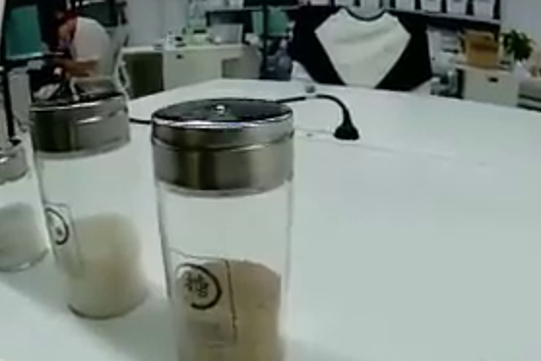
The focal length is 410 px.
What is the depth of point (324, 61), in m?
1.275
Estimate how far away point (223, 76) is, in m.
3.891
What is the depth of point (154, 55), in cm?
354.9
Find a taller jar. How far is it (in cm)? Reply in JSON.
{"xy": [223, 154], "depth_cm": 13.2}
